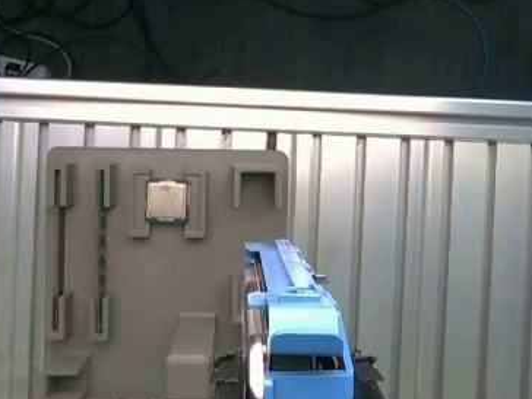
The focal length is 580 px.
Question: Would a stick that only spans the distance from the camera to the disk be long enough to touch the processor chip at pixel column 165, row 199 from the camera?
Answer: No

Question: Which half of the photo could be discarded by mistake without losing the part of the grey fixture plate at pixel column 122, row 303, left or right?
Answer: Right

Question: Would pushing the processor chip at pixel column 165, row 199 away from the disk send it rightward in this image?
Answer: No

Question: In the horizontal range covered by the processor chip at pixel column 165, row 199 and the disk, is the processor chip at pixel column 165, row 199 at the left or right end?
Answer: Left

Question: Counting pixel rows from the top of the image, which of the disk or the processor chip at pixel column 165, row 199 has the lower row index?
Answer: The processor chip

